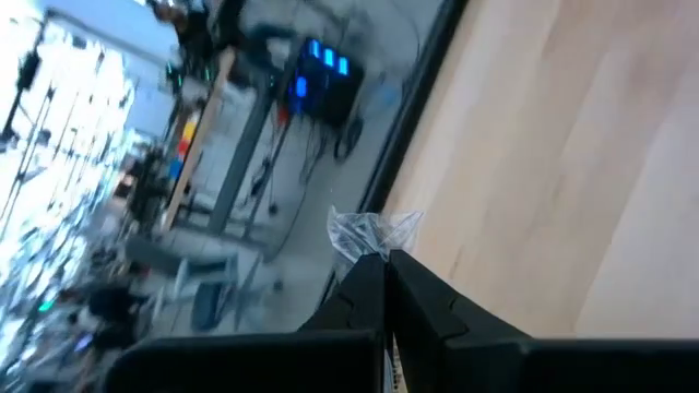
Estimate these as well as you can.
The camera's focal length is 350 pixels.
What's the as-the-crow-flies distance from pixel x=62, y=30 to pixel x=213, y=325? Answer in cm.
304.5 cm
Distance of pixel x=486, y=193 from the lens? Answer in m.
0.275 m
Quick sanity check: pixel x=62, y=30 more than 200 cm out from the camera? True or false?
true
